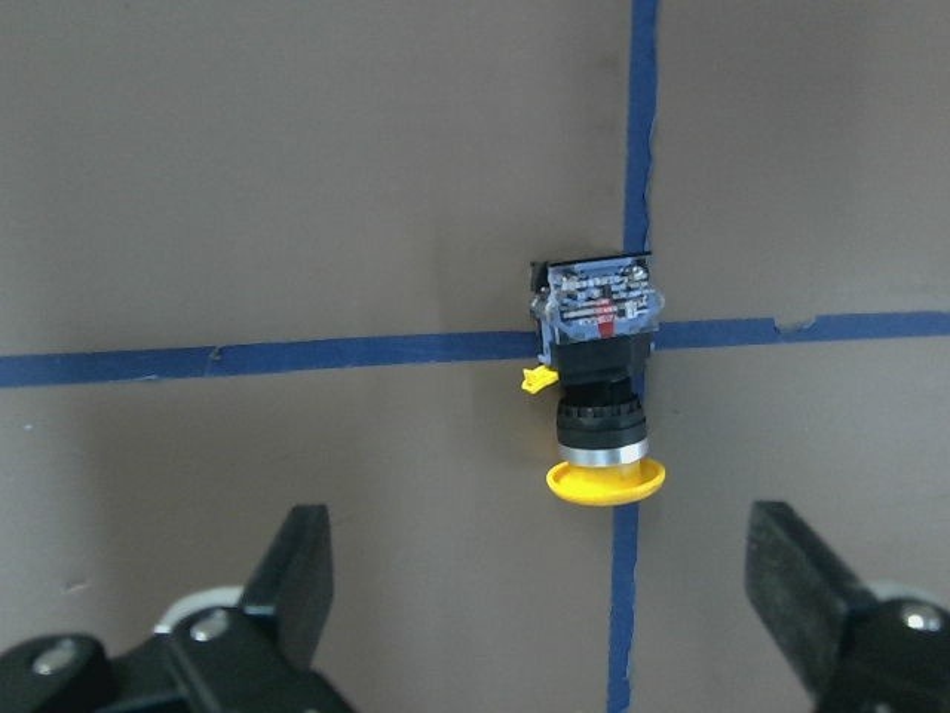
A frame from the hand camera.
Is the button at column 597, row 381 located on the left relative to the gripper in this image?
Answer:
no
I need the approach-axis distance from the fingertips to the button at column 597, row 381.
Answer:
Along the gripper's pointing direction, the button at column 597, row 381 lies ahead of the fingertips by 6.0 centimeters.
